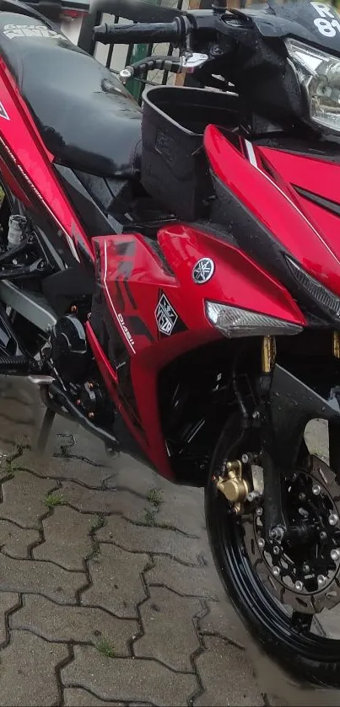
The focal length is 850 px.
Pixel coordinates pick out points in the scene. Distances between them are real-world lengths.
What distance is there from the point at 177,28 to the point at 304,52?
331 millimetres

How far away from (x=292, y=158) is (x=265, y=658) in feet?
4.29

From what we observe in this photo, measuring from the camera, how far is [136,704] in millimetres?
2117

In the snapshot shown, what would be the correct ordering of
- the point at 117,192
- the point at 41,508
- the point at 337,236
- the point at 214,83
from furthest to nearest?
the point at 41,508 > the point at 117,192 > the point at 214,83 > the point at 337,236

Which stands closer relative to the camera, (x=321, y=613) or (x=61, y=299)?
(x=321, y=613)

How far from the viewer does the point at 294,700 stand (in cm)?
218

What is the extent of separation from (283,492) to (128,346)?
21.6 inches

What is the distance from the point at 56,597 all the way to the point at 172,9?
1.78 metres

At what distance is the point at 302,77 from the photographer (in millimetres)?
1762

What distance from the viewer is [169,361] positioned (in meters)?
2.13

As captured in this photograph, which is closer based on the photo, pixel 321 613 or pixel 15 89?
pixel 321 613

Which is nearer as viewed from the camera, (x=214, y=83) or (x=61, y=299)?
(x=214, y=83)

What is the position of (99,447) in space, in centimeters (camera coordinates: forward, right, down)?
(330, -28, 36)

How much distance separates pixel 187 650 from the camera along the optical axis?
2.32 meters

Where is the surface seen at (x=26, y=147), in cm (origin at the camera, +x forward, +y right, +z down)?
(276, -47, -67)

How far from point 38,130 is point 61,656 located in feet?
5.14

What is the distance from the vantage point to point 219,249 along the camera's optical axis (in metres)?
1.83

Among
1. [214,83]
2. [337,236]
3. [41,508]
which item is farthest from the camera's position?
[41,508]

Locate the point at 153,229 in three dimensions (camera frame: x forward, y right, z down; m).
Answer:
(2.20, -0.04, -0.32)

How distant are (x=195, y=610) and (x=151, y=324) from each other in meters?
0.94

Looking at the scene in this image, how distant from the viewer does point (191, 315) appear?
190 centimetres

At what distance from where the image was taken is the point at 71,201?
259 cm

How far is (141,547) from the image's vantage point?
2.79 metres
